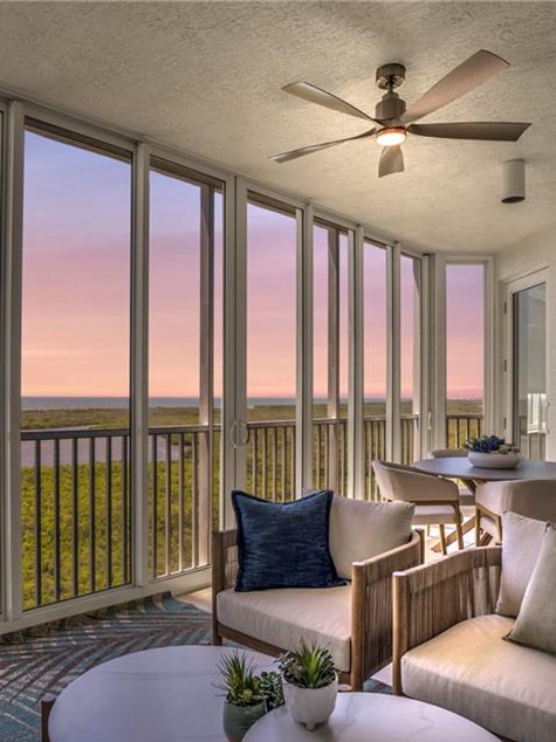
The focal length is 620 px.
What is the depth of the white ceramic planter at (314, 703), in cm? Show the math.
Opposite edges: (284, 699), (337, 699)
Physical span ≈ 12.9 cm
Span in the image = 337 - 284 = 53 px
Distance = focal length * physical span / span in the image = 620 * 12.9 / 53 = 150.9 cm
